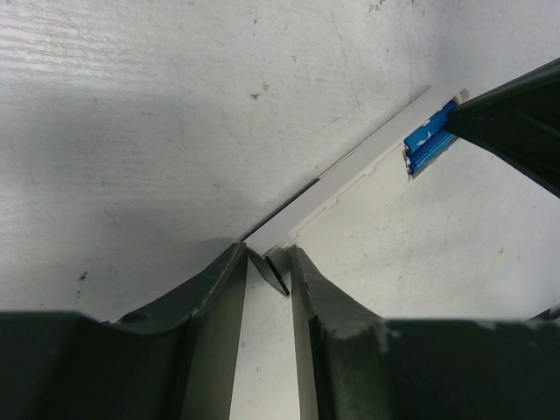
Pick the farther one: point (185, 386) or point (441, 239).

Comparing how far point (185, 386) and point (441, 239) are from the camera, the farther is point (441, 239).

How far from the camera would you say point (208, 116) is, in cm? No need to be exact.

In camera coordinates, point (208, 116) has a depth of 14 cm.

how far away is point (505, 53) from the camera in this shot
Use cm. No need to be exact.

The distance from the camera to point (505, 53) comes out to 24 cm.

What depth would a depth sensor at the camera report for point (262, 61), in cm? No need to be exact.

In this image, the depth of point (262, 61) is roughly 14 cm.

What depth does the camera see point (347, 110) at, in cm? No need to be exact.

The camera is separated from point (347, 110) by 17 cm.

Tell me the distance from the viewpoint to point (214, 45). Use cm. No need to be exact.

Relative to the camera, point (214, 45) sits at a depth of 13 cm.

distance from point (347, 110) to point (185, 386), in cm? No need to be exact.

distance from point (347, 110) to point (185, 386) is roughly 15 cm

